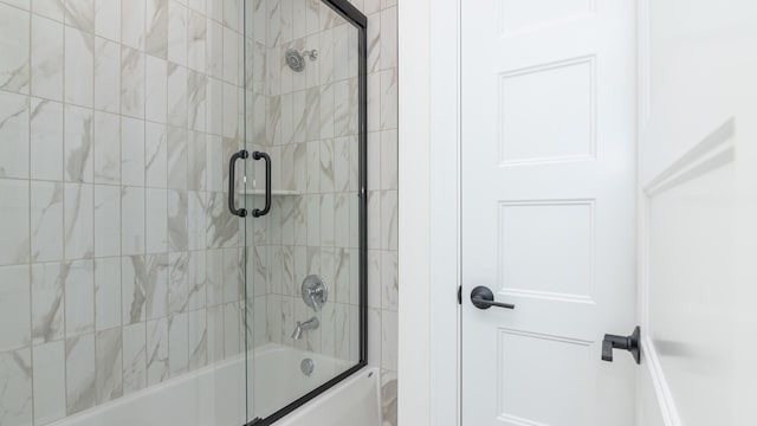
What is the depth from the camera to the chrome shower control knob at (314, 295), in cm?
163.5
